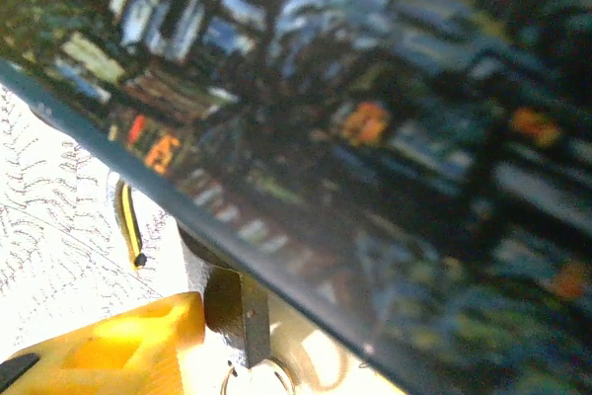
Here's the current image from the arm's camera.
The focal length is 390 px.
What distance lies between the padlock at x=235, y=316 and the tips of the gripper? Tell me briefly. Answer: I estimate 13 millimetres.
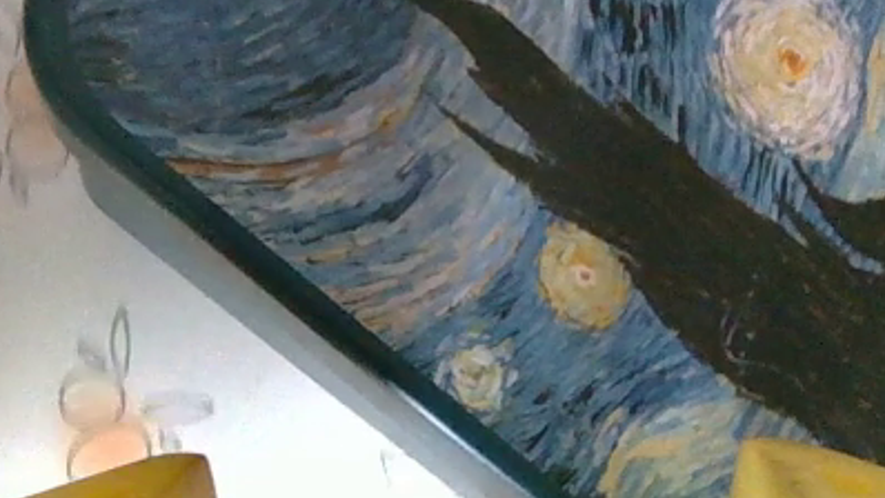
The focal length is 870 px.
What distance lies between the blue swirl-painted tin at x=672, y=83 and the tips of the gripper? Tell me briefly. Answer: I estimate 55 millimetres.
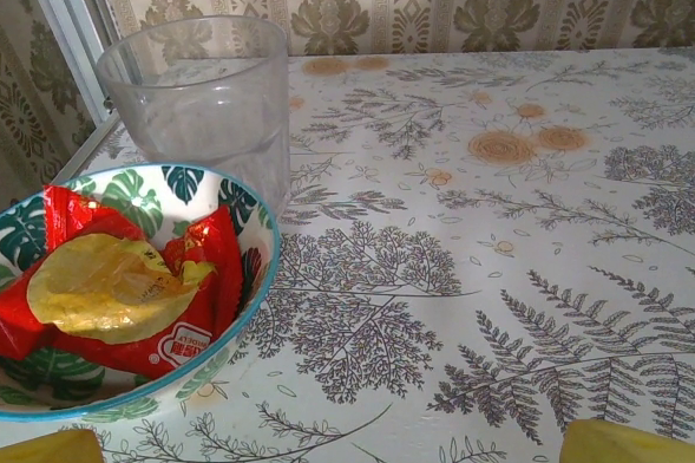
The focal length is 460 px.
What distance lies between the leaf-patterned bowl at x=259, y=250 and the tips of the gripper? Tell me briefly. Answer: I estimate 96 millimetres.
